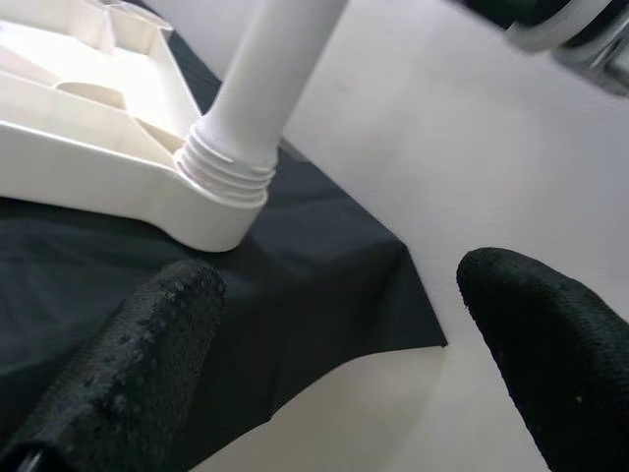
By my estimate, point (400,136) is 43.8 cm from the camera.
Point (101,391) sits 5.6 cm from the camera.
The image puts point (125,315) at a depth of 6.9 cm.
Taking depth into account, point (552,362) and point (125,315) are 7.5 cm apart.
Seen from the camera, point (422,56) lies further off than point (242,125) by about 17.8 cm.
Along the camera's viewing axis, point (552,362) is 7.0 cm out.
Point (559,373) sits 6.8 cm from the camera.
